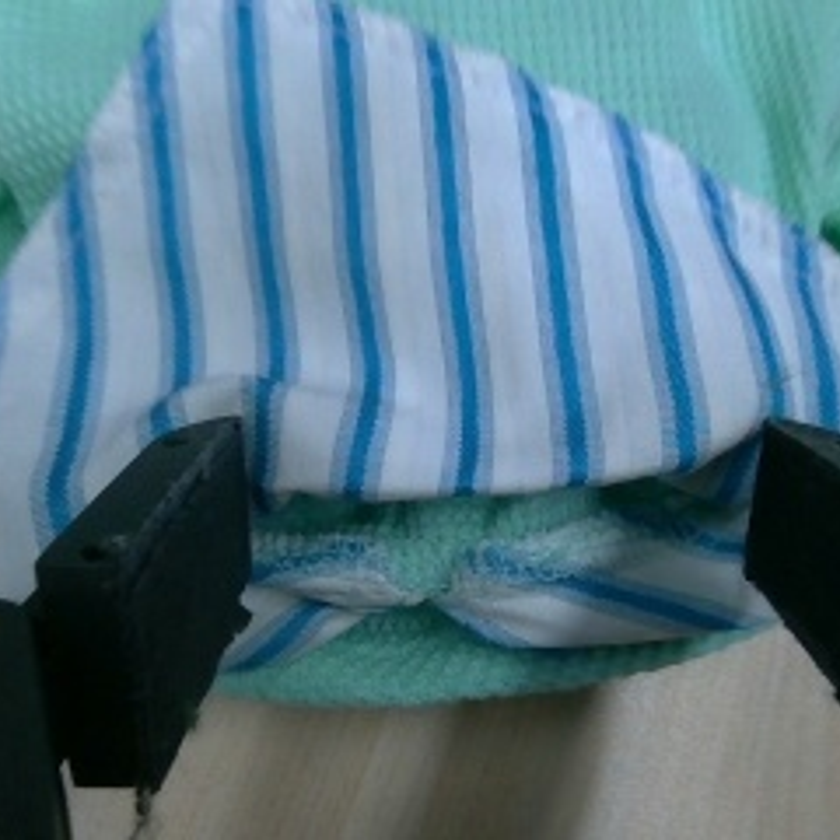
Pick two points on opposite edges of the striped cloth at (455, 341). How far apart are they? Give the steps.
Real span ~ 7.0 cm
Edge pixels: (380, 612), (529, 79)
Span in the image = sqrt((529 - 380)**2 + (612 - 79)**2) = 553 px
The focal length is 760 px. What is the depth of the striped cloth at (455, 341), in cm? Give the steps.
Distance = focal length * real span / span in the image = 760 * 7.0 / 553 = 9.6 cm
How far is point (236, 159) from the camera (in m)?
0.10
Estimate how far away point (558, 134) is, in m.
0.09
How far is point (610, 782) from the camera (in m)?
0.12
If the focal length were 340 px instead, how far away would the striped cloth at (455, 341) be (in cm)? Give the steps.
Distance = focal length * real span / span in the image = 340 * 7.0 / 553 = 4.3 cm
